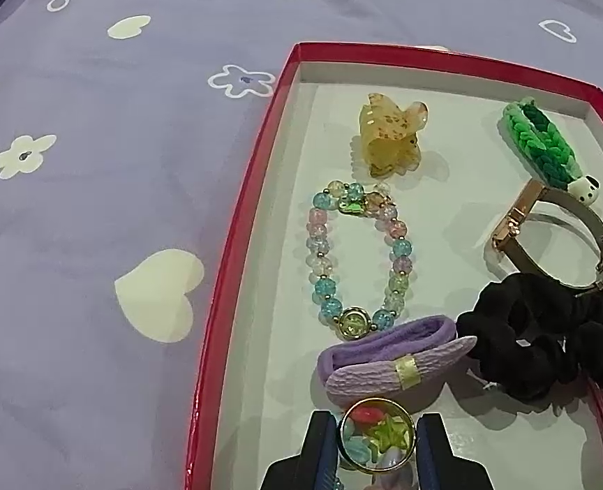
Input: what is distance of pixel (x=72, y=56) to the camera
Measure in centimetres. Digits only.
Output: 28.8
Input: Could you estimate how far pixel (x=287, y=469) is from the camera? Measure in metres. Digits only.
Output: 0.090
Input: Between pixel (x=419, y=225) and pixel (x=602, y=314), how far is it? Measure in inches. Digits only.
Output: 3.4
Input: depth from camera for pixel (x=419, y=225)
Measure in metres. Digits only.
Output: 0.186
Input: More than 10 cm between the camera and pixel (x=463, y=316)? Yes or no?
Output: Yes.
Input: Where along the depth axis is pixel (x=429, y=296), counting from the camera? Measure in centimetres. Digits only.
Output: 16.1
